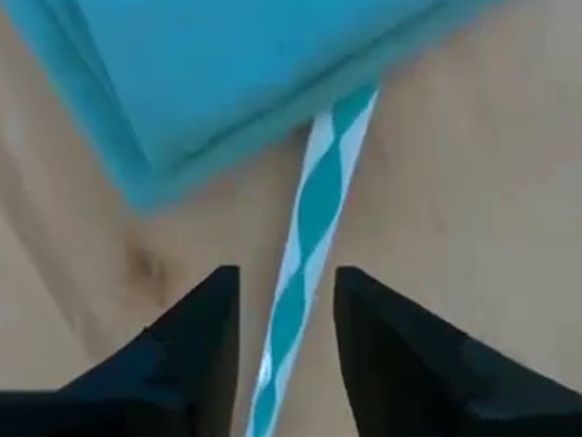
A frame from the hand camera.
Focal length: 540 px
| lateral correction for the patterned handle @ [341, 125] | right |
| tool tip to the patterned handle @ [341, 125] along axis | 1.9 in |
